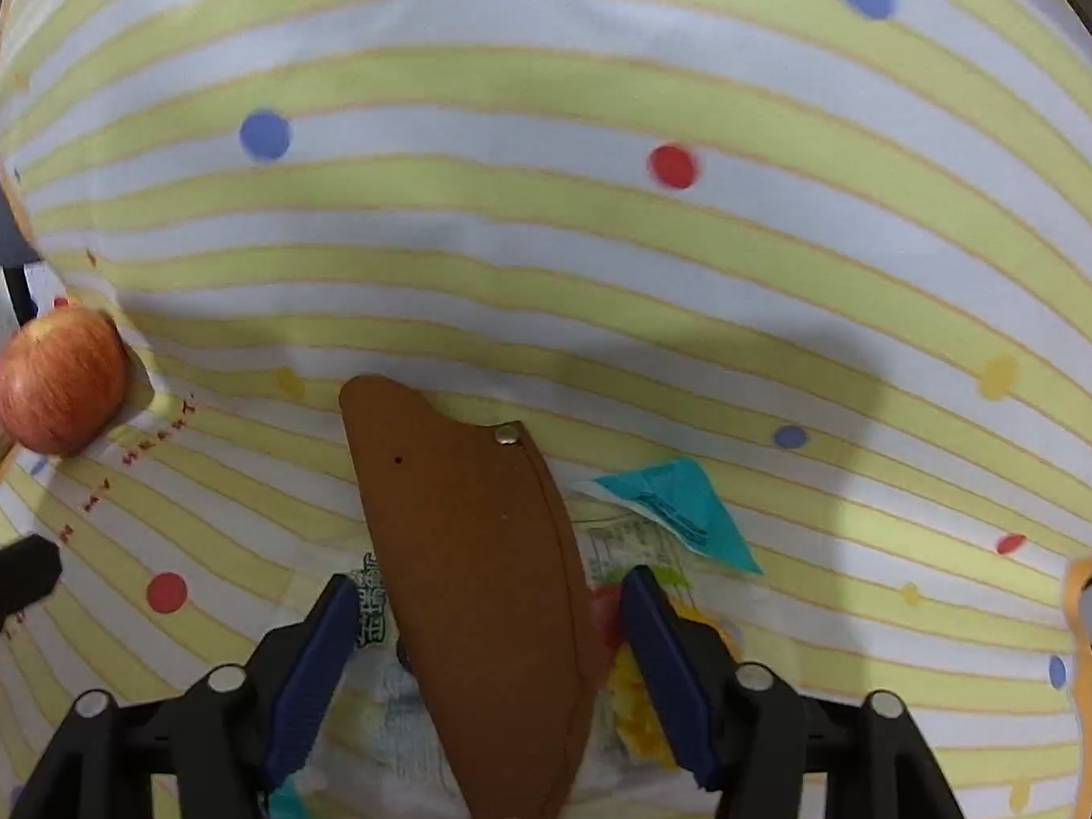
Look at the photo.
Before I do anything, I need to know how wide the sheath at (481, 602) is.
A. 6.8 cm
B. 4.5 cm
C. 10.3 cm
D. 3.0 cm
B

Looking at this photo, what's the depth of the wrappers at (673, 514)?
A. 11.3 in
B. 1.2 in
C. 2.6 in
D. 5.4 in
D

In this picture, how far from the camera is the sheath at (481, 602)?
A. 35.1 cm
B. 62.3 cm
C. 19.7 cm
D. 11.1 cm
D

